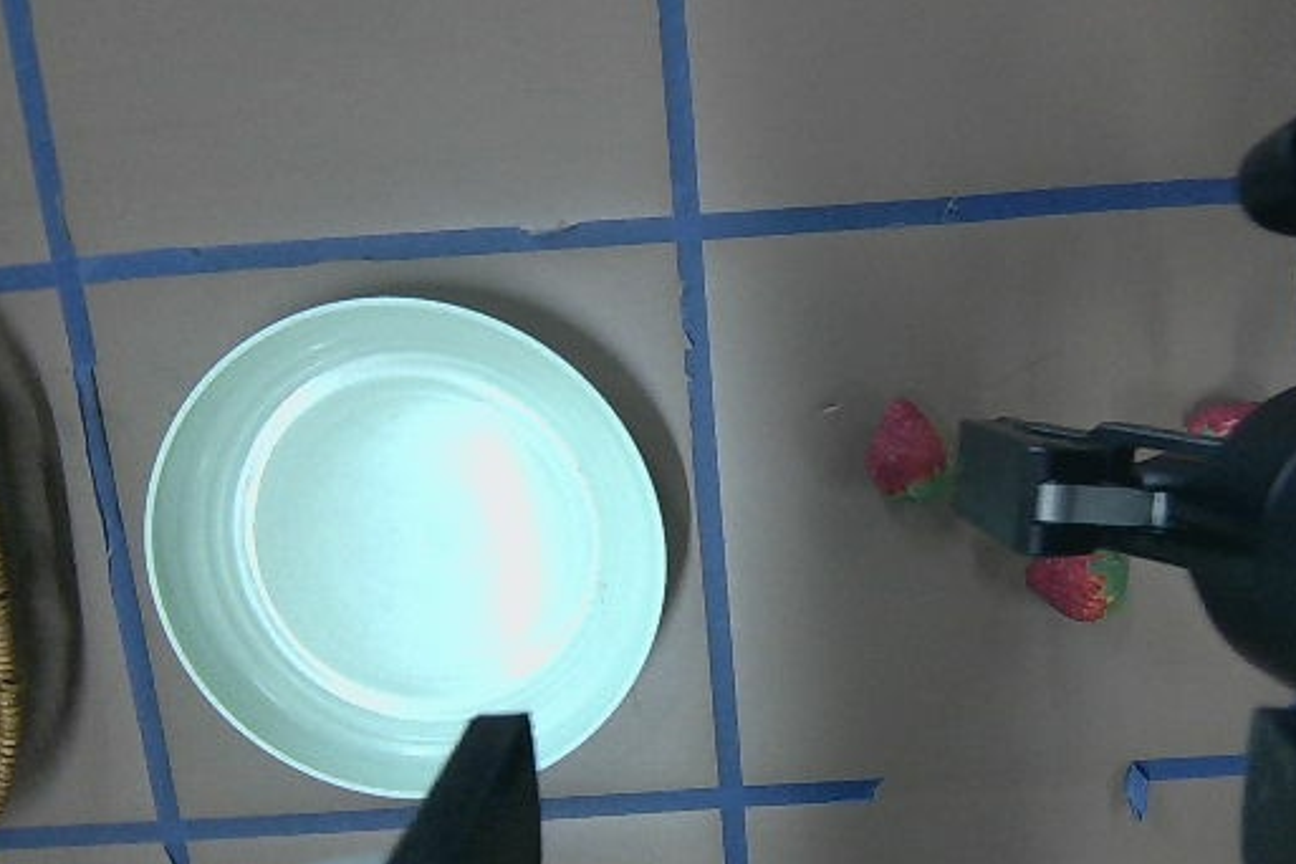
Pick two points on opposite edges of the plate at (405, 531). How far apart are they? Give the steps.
Actual size: about 19.6 cm
Edge pixels: (154, 602), (651, 485)
Apparent size = sqrt((651 - 154)^2 + (602 - 485)^2) = 511 px
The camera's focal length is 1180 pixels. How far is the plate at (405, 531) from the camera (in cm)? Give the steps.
Depth = focal length * actual size / apparent size = 1180 * 19.6 / 511 = 45.3 cm
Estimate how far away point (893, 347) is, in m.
0.457
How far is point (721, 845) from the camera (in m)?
0.505
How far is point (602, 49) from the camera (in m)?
0.433
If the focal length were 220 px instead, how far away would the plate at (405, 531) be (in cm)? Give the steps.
Depth = focal length * actual size / apparent size = 220 * 19.6 / 511 = 8.4 cm
